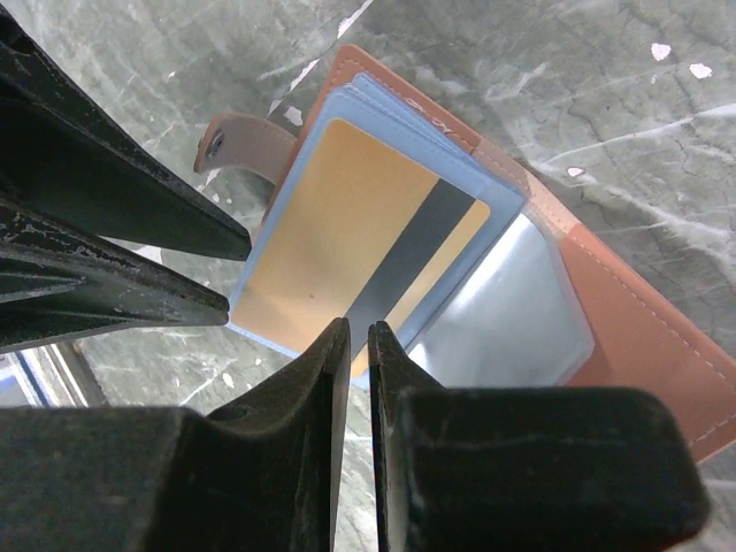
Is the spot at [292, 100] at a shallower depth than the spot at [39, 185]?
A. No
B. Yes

A. No

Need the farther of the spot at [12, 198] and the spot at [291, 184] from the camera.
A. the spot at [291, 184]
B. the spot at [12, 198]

A. the spot at [291, 184]

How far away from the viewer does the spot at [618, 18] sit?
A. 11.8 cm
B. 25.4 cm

A. 11.8 cm

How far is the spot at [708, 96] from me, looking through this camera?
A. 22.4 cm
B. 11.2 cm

B. 11.2 cm

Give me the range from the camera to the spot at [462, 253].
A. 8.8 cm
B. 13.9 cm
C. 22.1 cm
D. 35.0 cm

B. 13.9 cm

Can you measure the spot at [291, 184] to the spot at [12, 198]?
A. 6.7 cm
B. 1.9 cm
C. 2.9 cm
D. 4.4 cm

A. 6.7 cm

